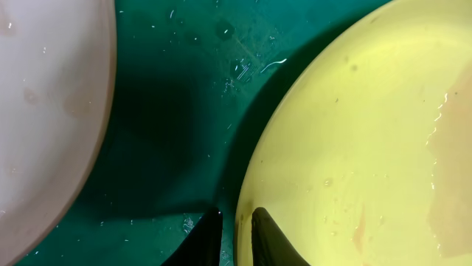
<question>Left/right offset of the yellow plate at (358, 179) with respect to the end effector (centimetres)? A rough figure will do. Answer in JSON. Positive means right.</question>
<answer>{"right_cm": 5}</answer>
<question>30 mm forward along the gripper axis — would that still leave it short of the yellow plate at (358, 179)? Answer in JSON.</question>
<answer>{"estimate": false}</answer>
